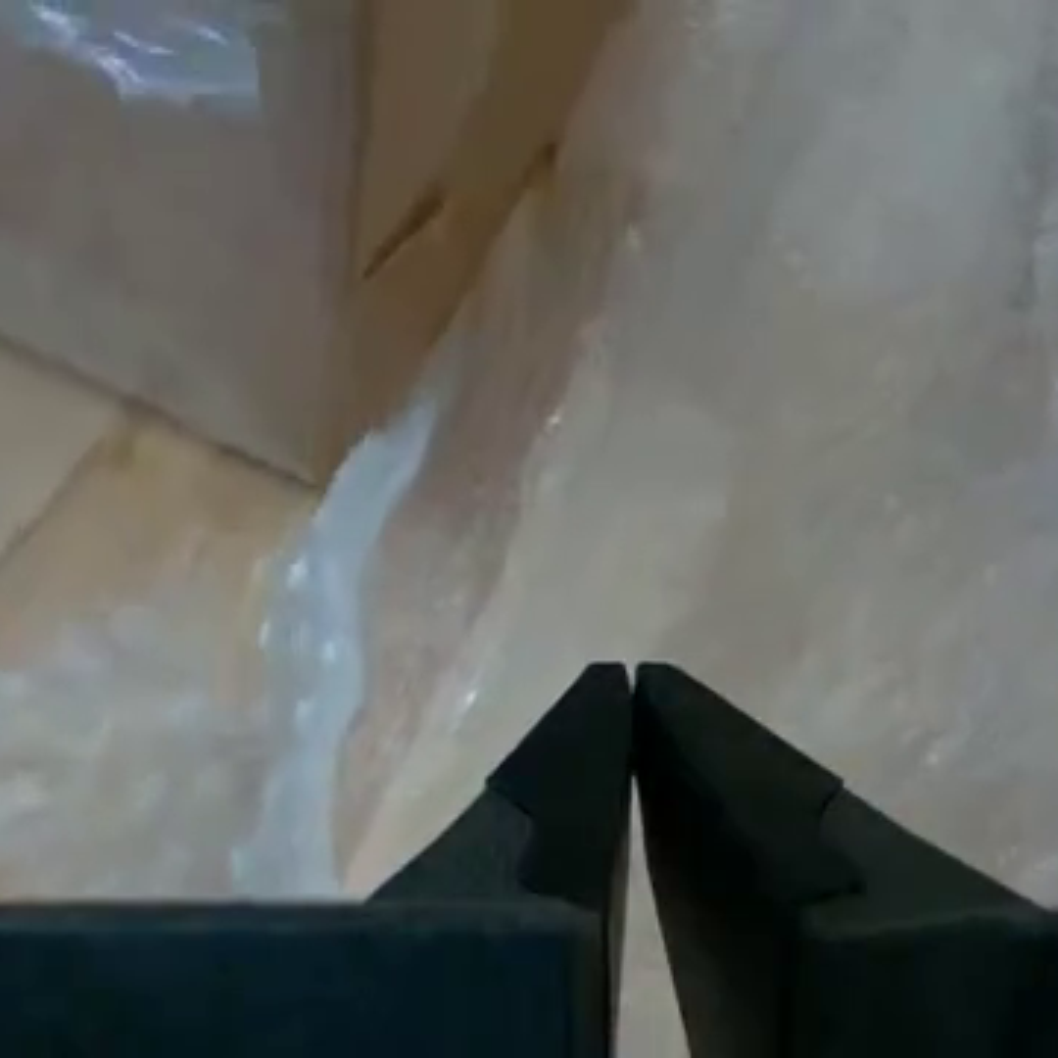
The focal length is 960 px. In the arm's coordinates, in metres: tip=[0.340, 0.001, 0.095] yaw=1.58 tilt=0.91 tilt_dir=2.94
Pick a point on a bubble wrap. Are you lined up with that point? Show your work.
Bubble wrap: pixel (692, 624)
Spot straight below the gripper: (478, 868)
Gap right in the image ≈ 0.047 m
Gap up in the image ≈ 0.056 m
Image right, in the arm's axes = (cos(yaw), sin(yaw)) = (cos(1.58), sin(1.58)) = (-0.009, 1.000)
Image up, in the arm's axes = (-sin(yaw), cos(yaw)) = (-1.000, -0.009)
Move = gap right * image right + gap up * image up = 0.047 * (-0.009, 1.000) + 0.056 * (-1.000, -0.009) = (-0.056, 0.046) m
Target = tip + move = (0.340, 0.001) + (-0.056, 0.046) = (0.284, 0.047) m
Length of the move = sqrt((-0.056)^2 + 0.046^2) = 0.072 m
Lined up (within 0.02 m)? 0.072 >= 0.02, so no
